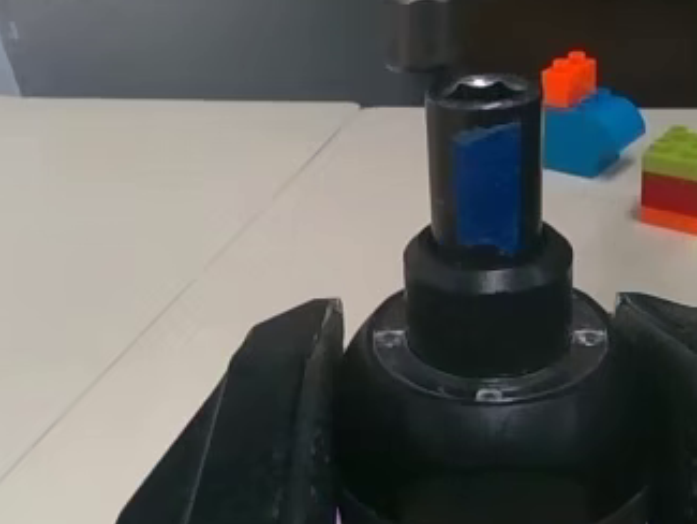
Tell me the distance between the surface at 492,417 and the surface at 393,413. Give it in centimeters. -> 0.9 centimeters
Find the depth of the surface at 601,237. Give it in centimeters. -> 39.1 centimeters
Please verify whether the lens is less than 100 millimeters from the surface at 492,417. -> yes
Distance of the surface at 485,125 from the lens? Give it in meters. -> 0.073 meters
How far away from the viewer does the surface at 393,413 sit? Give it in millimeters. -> 80 millimeters
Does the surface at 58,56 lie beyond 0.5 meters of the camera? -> yes
